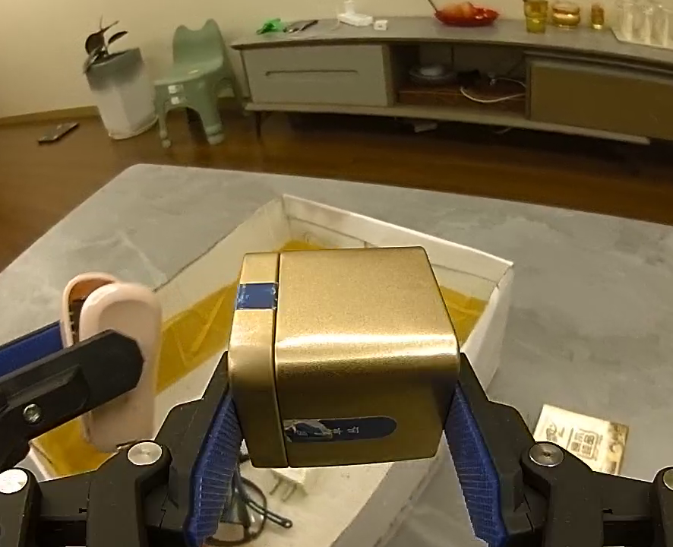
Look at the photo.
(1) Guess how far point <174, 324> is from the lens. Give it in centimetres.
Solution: Close to 35.8 cm.
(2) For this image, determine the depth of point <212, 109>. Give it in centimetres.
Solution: About 191.4 cm from the camera.
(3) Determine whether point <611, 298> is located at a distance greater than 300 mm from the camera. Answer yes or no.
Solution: Yes.
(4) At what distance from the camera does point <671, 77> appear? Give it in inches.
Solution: Maybe 41.6 in.
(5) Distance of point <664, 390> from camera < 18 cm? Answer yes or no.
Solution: No.
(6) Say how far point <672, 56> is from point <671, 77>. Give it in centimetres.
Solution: Around 8.7 cm, point to point.
